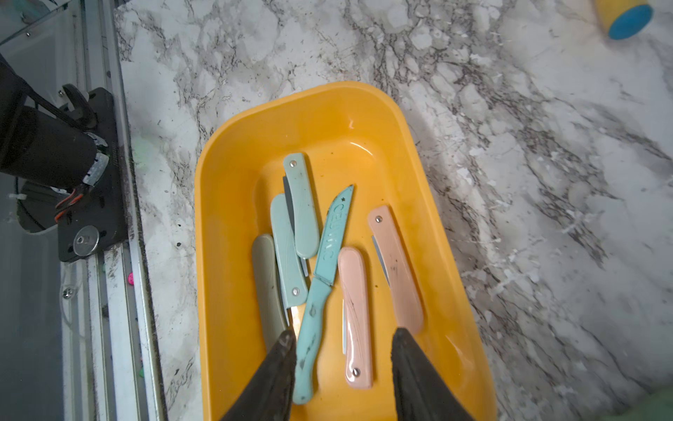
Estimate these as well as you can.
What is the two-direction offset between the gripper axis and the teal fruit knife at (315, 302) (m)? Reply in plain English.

The in-plane displacement from the gripper axis to the teal fruit knife at (315, 302) amounts to 0.020 m left and 0.066 m down.

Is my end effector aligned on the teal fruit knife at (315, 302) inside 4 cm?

Nope

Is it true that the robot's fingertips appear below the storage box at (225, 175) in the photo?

Yep.

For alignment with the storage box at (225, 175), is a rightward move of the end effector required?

Nope

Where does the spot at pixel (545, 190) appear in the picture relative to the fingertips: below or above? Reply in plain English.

The spot at pixel (545, 190) appears above the fingertips in the picture.

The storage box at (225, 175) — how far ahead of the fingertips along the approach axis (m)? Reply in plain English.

The fingertips would draw even with the storage box at (225, 175) after a forward move of 0.135 m.

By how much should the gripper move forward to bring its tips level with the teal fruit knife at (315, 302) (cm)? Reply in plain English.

Projected onto the approach axis, the distance from the fingertips to the teal fruit knife at (315, 302) comes to 8.2 cm.

